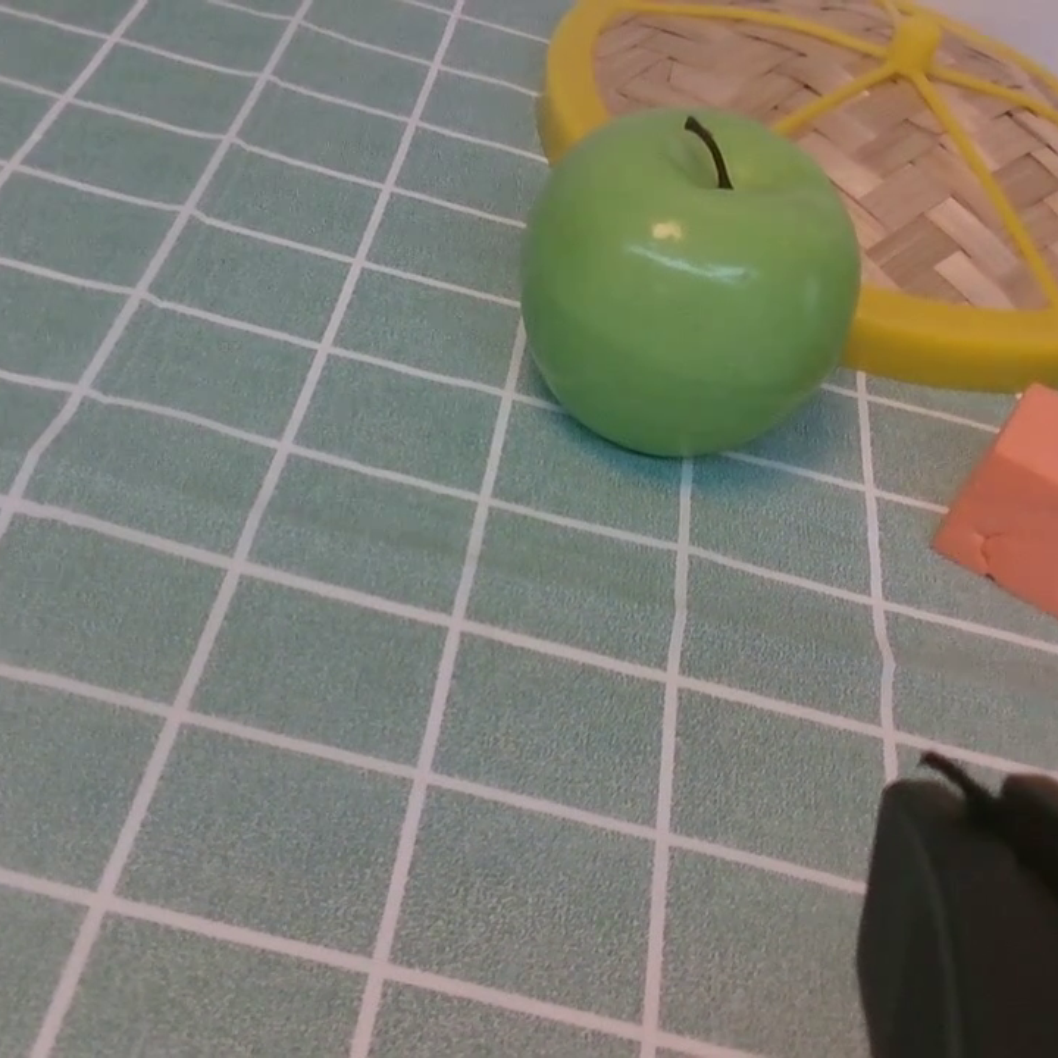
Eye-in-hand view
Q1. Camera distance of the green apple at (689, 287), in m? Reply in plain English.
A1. From where the picture was taken, the green apple at (689, 287) is about 0.285 metres away.

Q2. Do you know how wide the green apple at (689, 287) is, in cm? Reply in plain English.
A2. From the image, the width of the green apple at (689, 287) is estimated at 7.6 centimetres.

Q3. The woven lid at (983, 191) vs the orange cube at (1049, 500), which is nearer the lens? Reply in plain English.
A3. Between the orange cube at (1049, 500) and the woven lid at (983, 191), the nearer to the camera turns out to be the orange cube.

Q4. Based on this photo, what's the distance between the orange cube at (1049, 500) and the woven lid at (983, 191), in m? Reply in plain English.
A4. The orange cube at (1049, 500) and the woven lid at (983, 191) sit about 0.140 metres from each other.

